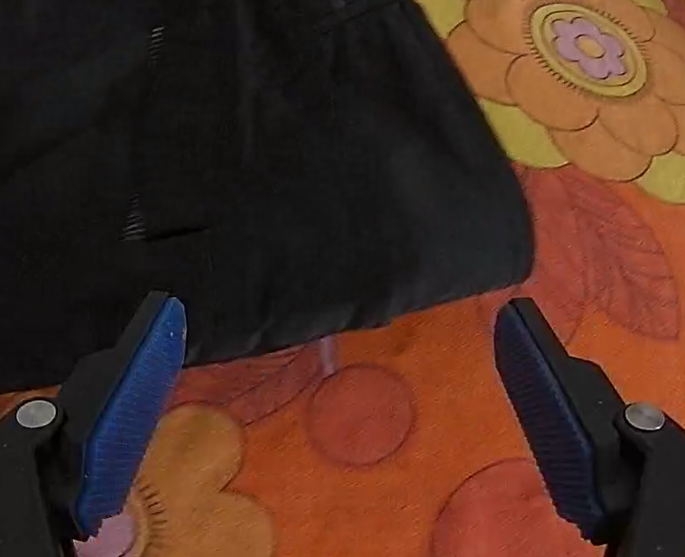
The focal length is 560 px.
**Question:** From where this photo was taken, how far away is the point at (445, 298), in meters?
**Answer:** The point at (445, 298) sits about 0.156m away.

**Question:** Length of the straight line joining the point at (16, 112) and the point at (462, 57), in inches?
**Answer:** Straight line: 7.1in.

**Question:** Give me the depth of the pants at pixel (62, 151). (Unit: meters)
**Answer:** 0.172m, roughly.

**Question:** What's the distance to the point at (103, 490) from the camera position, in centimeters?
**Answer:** That's 7.2cm.

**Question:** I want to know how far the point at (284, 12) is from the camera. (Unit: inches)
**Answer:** Estimated at 7.7in.

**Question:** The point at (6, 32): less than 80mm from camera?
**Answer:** No.

